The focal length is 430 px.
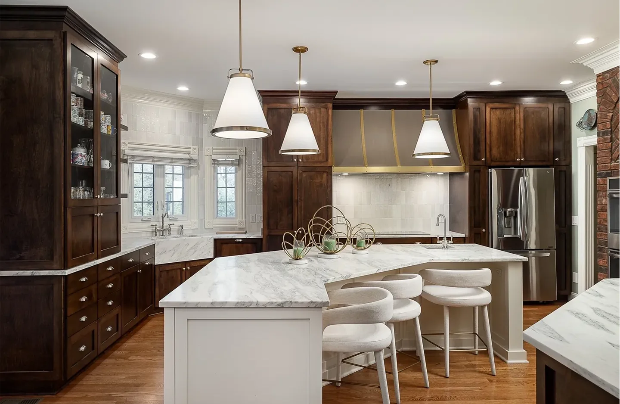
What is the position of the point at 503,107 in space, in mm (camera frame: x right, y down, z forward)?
(2474, -1216, 5504)

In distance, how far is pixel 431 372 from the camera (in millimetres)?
3322

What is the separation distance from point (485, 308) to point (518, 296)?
0.42m

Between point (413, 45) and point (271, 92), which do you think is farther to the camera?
point (271, 92)

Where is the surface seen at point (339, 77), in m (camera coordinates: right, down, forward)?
(0.33, -1.39, 4.78)

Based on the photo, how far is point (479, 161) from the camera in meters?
5.50

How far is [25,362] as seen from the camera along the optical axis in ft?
9.70

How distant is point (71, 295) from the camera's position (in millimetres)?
3055

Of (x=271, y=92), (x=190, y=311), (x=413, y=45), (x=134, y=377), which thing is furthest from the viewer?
(x=271, y=92)

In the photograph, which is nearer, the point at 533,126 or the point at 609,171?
the point at 609,171

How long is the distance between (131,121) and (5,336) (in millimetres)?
3024

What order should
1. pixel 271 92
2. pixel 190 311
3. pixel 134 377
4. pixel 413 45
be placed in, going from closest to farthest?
pixel 190 311
pixel 134 377
pixel 413 45
pixel 271 92

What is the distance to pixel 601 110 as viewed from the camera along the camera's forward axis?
4242 millimetres

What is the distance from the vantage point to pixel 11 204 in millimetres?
2969

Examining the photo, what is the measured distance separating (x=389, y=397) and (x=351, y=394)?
256mm

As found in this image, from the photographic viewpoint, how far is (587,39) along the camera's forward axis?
3.73 metres

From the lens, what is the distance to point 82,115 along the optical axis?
3.34 meters

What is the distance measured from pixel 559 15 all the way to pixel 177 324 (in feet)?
11.2

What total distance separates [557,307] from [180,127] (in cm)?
538

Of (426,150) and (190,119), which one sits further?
(190,119)

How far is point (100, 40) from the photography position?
3514 mm

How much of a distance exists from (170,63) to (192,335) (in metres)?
3.11

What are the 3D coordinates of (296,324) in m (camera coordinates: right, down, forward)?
(-0.07, 0.61, 2.12)
